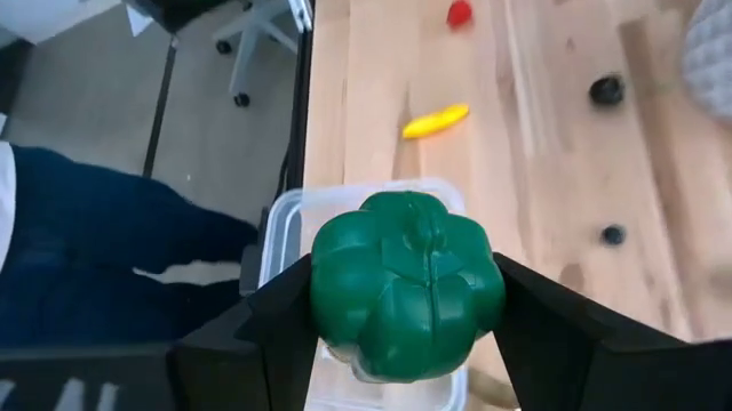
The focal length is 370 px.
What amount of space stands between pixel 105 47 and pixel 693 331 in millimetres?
3202

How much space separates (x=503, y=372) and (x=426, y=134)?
21.9 cm

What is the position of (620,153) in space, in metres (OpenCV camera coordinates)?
(0.196, -0.042, 0.293)

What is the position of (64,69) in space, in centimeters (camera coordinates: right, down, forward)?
(-219.0, -96.9, 260.1)

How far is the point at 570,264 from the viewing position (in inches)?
11.26

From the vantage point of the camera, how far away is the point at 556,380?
0.230ft

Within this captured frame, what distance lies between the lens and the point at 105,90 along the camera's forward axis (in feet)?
7.55

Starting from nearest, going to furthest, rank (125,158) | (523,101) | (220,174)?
(523,101)
(220,174)
(125,158)

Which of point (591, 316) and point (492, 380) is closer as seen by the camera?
point (591, 316)

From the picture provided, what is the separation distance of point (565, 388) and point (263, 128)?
1.68m

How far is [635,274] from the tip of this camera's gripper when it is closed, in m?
0.24

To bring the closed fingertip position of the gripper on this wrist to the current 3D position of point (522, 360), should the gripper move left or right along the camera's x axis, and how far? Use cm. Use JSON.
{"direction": "right", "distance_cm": 2.3}

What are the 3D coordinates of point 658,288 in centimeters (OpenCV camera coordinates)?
(20.1, 5.8, 25.9)

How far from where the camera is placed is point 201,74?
1.92 metres

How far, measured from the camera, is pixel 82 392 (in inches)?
1.44

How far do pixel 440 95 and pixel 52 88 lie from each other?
130.08 inches

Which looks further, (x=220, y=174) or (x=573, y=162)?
(x=220, y=174)

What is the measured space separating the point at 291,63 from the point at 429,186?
157.7 centimetres

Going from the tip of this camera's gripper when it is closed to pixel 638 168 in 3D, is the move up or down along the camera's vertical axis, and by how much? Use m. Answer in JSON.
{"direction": "up", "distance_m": 0.047}

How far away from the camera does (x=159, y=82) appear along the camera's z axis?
2075 mm

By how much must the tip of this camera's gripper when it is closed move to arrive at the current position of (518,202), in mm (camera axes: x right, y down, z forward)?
(113, -21, 206)

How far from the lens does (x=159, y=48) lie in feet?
7.12

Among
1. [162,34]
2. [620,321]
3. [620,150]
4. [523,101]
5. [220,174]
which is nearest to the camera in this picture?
[620,321]

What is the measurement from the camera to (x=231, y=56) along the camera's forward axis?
1858 mm

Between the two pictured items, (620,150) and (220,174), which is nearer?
(620,150)

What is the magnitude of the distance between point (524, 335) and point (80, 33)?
141.46 inches

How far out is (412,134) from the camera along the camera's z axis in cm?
36.4
